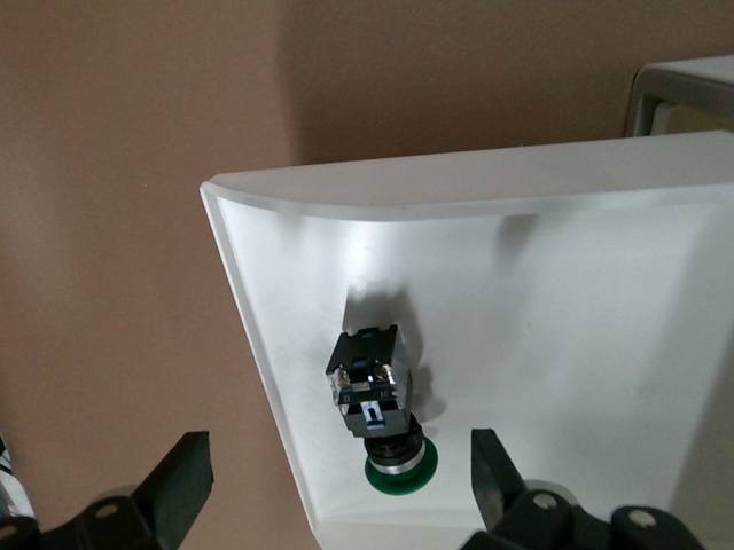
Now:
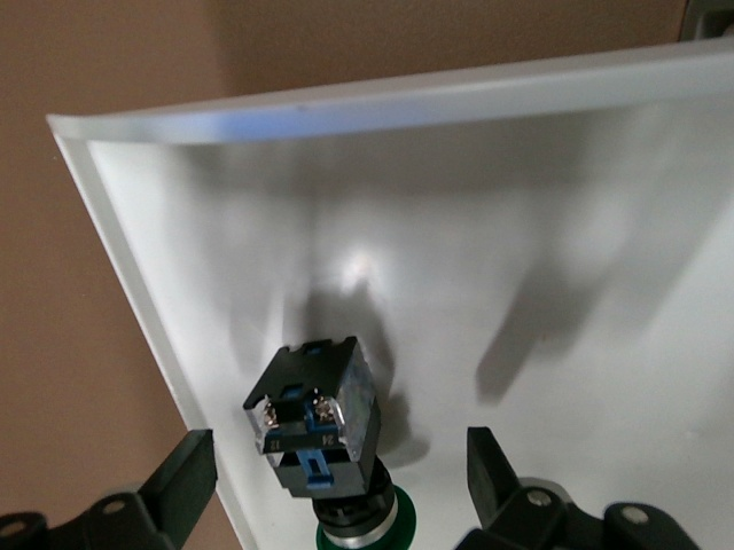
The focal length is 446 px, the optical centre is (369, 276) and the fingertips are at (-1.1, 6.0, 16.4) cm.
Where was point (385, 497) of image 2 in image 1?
[418, 438]
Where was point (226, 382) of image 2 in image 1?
[299, 357]
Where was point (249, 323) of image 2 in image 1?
[319, 316]
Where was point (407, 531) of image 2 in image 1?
[431, 466]
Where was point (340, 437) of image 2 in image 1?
[393, 392]
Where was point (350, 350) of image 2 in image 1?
[394, 334]
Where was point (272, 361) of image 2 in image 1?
[338, 342]
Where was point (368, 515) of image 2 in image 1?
[406, 449]
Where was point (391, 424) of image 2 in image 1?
[419, 388]
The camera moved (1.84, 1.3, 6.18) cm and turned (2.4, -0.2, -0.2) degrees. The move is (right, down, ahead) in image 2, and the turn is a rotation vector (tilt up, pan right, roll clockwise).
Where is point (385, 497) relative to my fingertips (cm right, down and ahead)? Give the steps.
In image 1: (418, 438)
Lens distortion: small
Without the rotation = (418, 438) rotated by (-2.4, 0.2, 0.2) degrees = (420, 460)
Parallax in y = 460 - 497 = -37 px
Pixels from centre = 460 - 276 = 184 px
Depth = (focal length · move down - pixels from centre · move ahead) / parallax = (446 · 1.3 - 184 · 6.18) / (-37) = (579.8 - 1137.12) / (-37) = -557.32 / (-37) = 15.1 cm
Right of the camera = (x - centre x) · depth / focal length = (385 - 369) · 15.1 / 446 = 0.5 cm
Down from the camera = (y - centre y) · depth / focal length = (497 - 276) · 15.1 / 446 = 7.5 cm
Offset = (right, down, depth) - fingertips = (0.5, 7.5, 15.1) - (-1.1, 6.0, 16.4) = (1.6, 1.5, -1.3) cm
Between the fingers? maybe
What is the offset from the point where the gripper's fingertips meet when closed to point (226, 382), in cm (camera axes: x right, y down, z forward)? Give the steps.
In image 1: (299, 357)
Lens distortion: small
Without the rotation = (299, 357) rotated by (-2.4, 0.2, 0.2) degrees = (300, 376)
Parallax in x = 300 - 226 = 74 px
Pixels from centre = 300 - 369 = -69 px
Depth = (focal length · move right - pixels from centre · move ahead) / parallax = (446 · 1.84 - (-69) · 6.18) / 74 = (820.64 - (-426.42)) / 74 = 1247.06 / 74 = 16.9 cm
Right of the camera = (x - centre x) · depth / focal length = (226 - 369) · 16.9 / 446 = -5.4 cm
Down from the camera = (y - centre y) · depth / focal length = (382 - 276) · 16.9 / 446 = 4.0 cm
Offset = (right, down, depth) - fingertips = (-5.4, 4.0, 16.9) - (-1.1, 6.0, 16.4) = (-4.3, -2.0, 0.5) cm
Between the fingers? no
